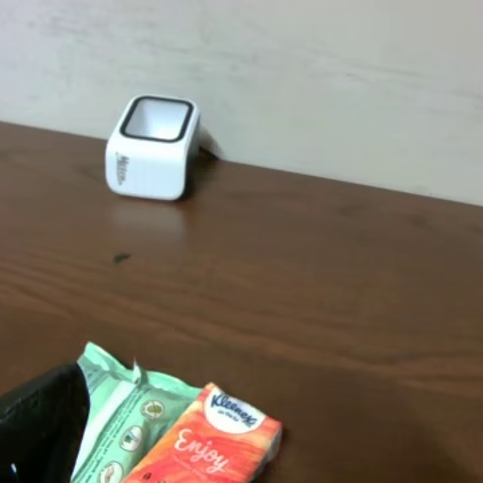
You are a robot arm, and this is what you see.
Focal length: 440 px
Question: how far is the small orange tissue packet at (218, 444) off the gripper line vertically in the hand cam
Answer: Roughly 11.3 cm down.

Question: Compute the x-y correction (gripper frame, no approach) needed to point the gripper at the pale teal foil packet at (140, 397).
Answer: The gripper should go 8.8 cm to the left and 10.7 cm down.

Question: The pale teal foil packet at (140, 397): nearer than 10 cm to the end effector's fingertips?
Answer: No.

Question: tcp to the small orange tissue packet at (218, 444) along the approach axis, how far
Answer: 8.3 cm more.

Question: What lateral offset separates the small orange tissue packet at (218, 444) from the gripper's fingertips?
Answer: Should be 4.1 cm to the left.

